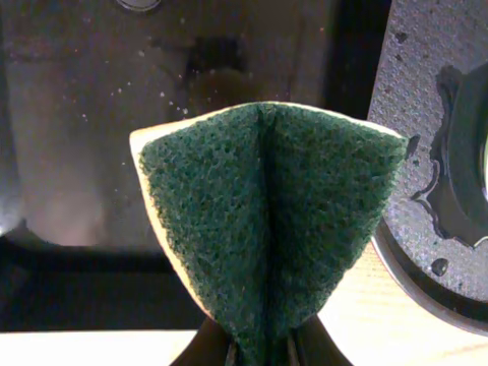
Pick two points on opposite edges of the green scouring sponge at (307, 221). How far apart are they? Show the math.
Real size ≈ 4.6 cm
Endpoints: (169, 256), (386, 202)
Size in pixels = √((386 - 169)² + (256 - 202)²) = 224 px
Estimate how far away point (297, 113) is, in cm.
7.8
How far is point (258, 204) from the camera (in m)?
0.080
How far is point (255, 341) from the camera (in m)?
0.073
